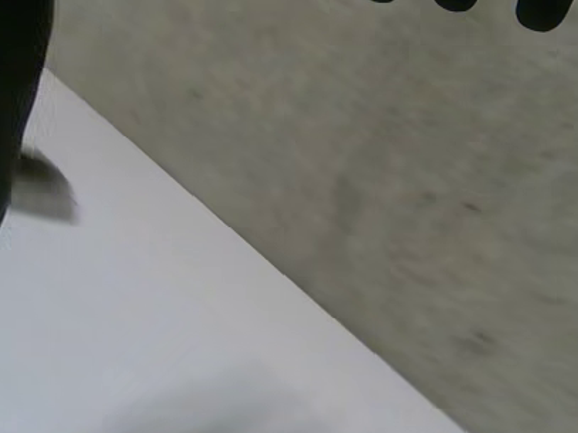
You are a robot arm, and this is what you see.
shallower of the surface at [249, 83] and the surface at [457, 182] - the surface at [457, 182]
3D distance between the surface at [317, 51] and the surface at [249, 83] - 89 millimeters
direct distance the surface at [23, 318]–the surface at [313, 29] - 435 millimeters
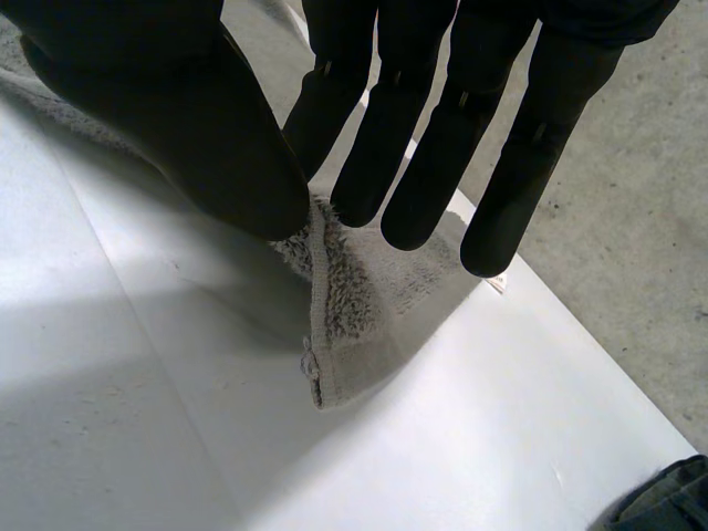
shallower of the surface at [688, 334] and the surface at [395, 437] - the surface at [395, 437]
3D distance between the surface at [665, 295] and the surface at [611, 289] - 56 millimeters
direct distance the surface at [502, 361]–the surface at [646, 72] - 435 millimeters
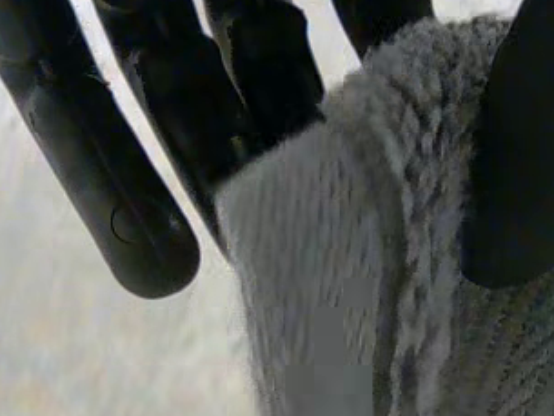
3D distance between the surface at [39, 224] and the surface at [164, 326] - 154 millimeters
direct distance the surface at [137, 320]–the surface at [168, 398] - 78 millimeters
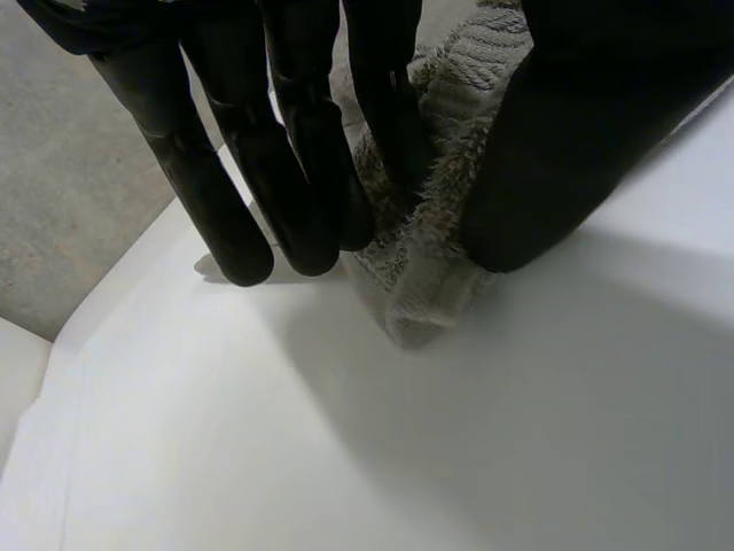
3D distance between the surface at [95, 211] and the surface at [104, 336] - 190 millimeters
direct distance the surface at [100, 124]–the surface at [57, 187] - 79 millimeters
